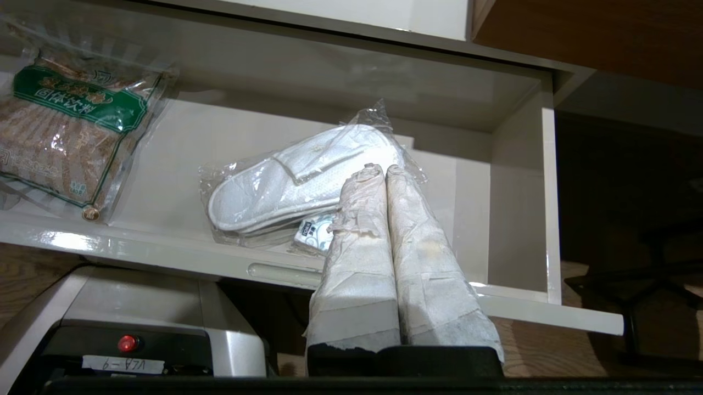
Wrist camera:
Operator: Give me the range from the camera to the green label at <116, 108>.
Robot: 50.3 cm, roughly.
